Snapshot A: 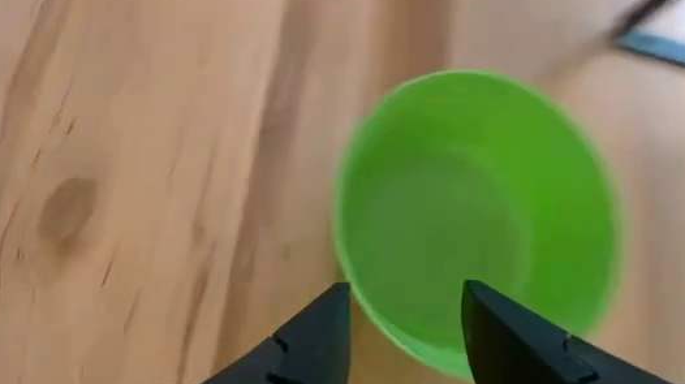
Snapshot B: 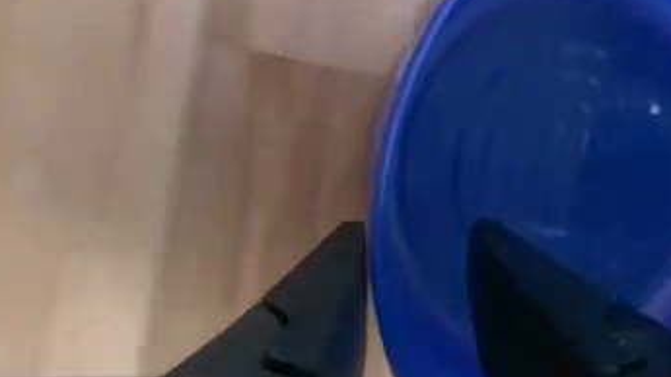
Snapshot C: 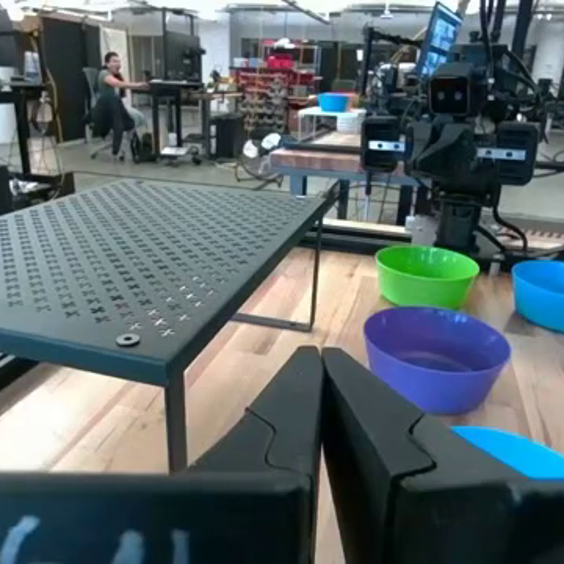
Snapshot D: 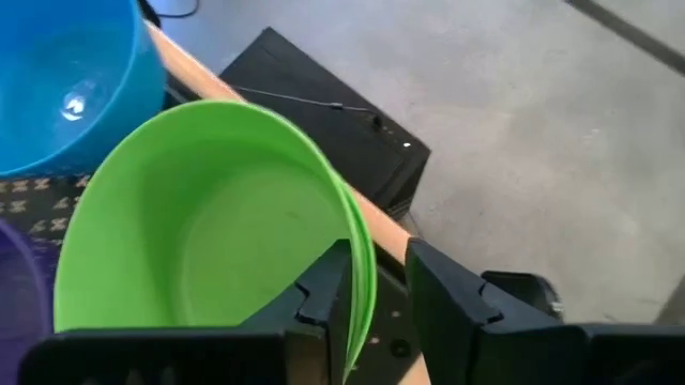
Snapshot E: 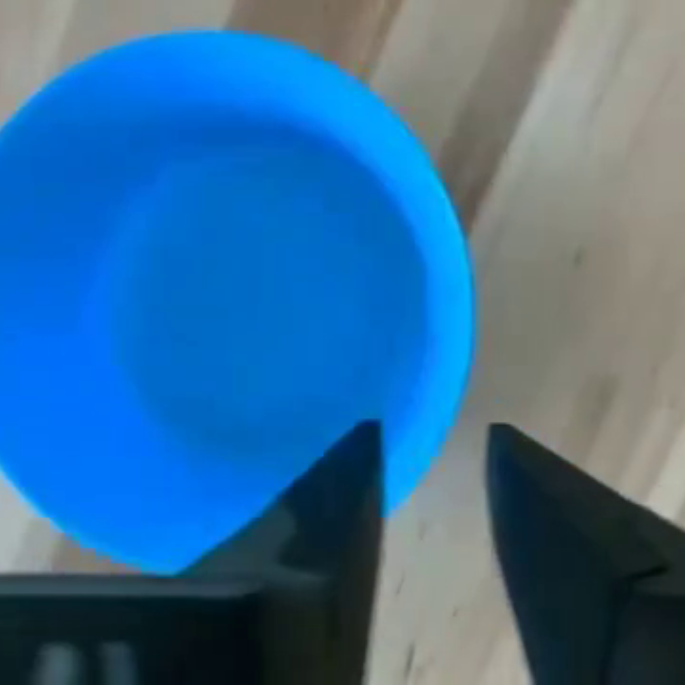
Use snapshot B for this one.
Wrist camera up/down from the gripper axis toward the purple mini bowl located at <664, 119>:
Up.
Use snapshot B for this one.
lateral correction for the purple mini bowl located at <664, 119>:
Right.
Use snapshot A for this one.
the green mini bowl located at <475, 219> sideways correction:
Right 4.1 cm.
